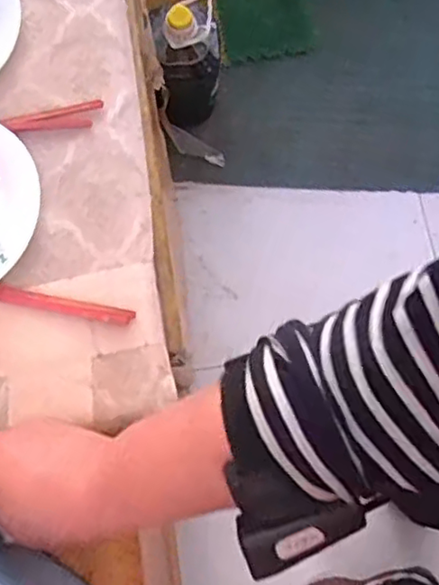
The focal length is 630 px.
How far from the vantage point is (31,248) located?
461 millimetres

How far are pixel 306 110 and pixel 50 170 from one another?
42.12 inches

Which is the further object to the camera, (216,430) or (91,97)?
(91,97)

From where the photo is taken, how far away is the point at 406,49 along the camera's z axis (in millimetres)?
1516

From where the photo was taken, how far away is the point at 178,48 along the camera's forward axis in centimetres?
110.2

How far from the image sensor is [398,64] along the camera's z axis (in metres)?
1.502

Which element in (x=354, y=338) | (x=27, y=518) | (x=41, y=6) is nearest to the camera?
(x=354, y=338)

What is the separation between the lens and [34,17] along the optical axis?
19.34 inches

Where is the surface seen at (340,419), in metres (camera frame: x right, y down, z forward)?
(0.056, 0.058, 0.311)

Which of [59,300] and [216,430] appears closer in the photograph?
[216,430]

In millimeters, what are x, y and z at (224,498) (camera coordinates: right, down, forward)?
(2, 103, 339)

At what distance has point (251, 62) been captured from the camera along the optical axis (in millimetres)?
1437

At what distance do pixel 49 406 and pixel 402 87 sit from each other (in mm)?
1312

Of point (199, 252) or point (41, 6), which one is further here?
point (199, 252)

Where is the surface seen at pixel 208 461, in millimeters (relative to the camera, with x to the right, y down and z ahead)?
(-6, 86, 341)

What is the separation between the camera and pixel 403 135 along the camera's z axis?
1446 millimetres

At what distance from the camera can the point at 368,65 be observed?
4.892 ft

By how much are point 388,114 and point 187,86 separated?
525 millimetres

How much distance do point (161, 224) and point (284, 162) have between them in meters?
1.022

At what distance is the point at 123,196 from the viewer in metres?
0.471

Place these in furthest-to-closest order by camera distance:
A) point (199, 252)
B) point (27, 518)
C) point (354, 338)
1. point (199, 252)
2. point (27, 518)
3. point (354, 338)

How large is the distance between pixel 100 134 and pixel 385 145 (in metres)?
1.098

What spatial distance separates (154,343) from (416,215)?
1073 millimetres
